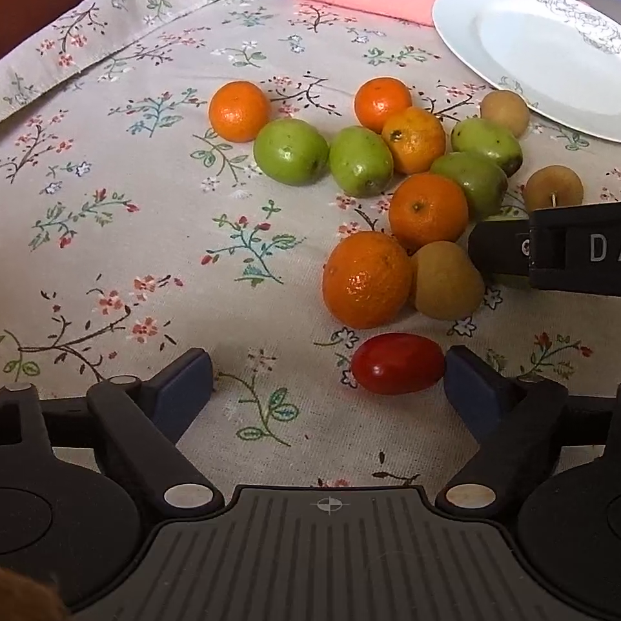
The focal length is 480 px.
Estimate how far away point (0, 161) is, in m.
0.23
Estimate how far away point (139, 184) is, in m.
0.21
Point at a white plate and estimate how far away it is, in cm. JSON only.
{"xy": [580, 68], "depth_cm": 30.2}
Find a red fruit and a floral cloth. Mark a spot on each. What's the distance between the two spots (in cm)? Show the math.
Red fruit: pixel (393, 363), depth ≈ 14.9 cm
Floral cloth: pixel (66, 232), depth ≈ 19.3 cm
Gap in the image plane ≈ 14.5 cm
Depth gap = 19.3 - 14.9 = 4.4 cm
Distance = √(gap in the image plane² + depth gap²) = √(14.5² + 4.4²) = 15.2 cm
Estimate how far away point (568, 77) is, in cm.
29.2
